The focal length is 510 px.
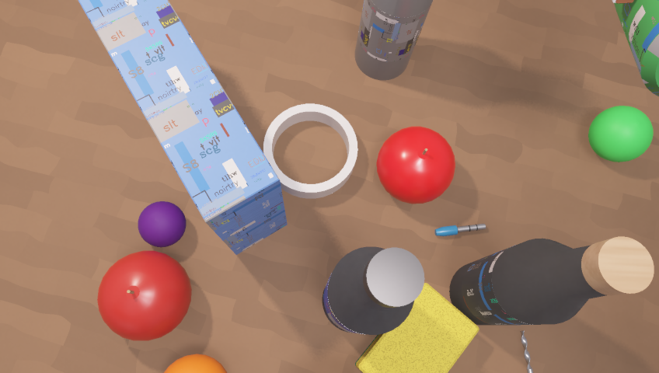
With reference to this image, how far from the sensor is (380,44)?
481 mm

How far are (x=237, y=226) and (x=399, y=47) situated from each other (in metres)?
0.232

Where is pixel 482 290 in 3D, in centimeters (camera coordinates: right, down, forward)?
(12.0, 8.1, 39.6)

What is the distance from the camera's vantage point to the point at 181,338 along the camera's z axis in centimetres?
46.5

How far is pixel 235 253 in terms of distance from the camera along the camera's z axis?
0.479 m

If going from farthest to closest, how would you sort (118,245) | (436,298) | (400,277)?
(118,245) → (436,298) → (400,277)

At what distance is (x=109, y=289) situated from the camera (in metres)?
0.409

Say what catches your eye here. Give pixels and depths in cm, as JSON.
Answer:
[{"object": "plug", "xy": [458, 229], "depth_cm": 49.7}, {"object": "ball", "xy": [162, 224], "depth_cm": 45.0}, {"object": "box", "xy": [192, 119], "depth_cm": 35.4}]

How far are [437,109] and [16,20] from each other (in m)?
0.463

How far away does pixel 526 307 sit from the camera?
1.122 feet

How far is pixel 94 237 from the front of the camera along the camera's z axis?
48.6cm

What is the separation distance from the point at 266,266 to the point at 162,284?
0.104 metres

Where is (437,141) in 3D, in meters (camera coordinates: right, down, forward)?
(0.099, -0.041, 0.461)

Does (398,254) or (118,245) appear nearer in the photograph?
(398,254)

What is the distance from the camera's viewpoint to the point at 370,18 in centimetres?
45.8

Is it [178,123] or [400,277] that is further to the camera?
[178,123]

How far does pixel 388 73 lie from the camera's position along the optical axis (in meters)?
0.531

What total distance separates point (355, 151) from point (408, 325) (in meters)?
0.172
